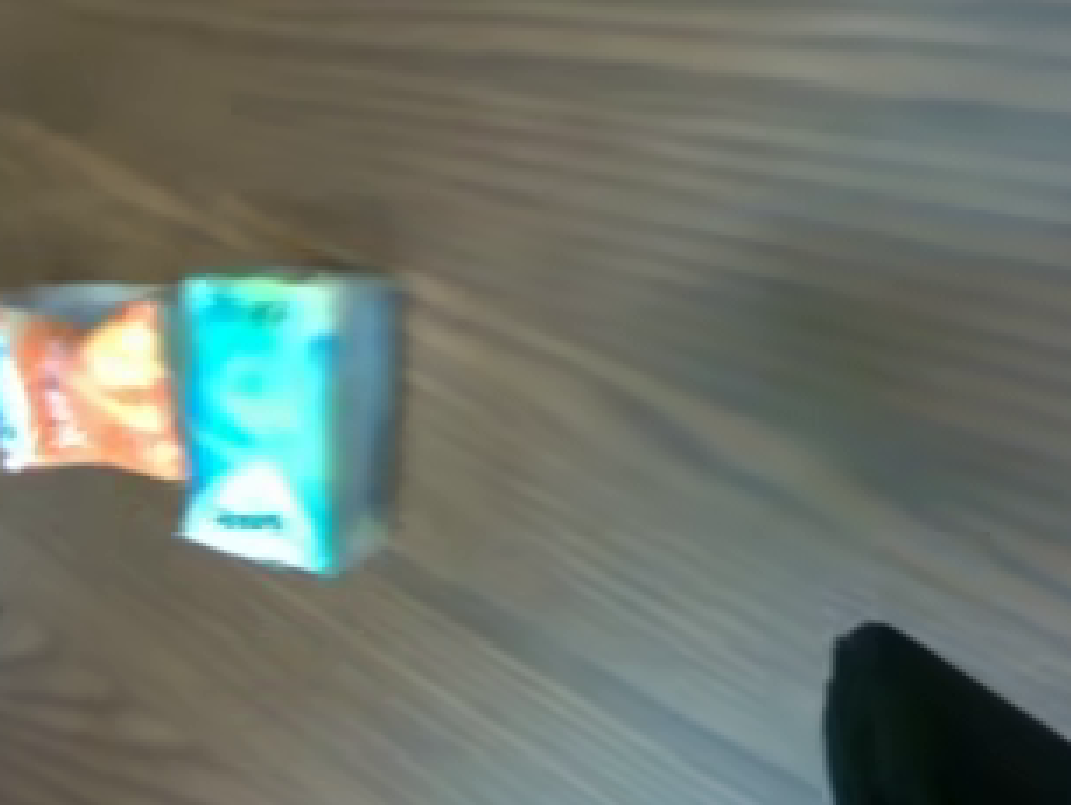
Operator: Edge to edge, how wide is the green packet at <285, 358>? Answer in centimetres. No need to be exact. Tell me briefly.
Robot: The estimated width of the green packet at <285, 358> is 5 cm.
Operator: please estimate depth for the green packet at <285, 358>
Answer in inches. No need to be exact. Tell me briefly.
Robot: The distance from the camera to the green packet at <285, 358> is 11 in.
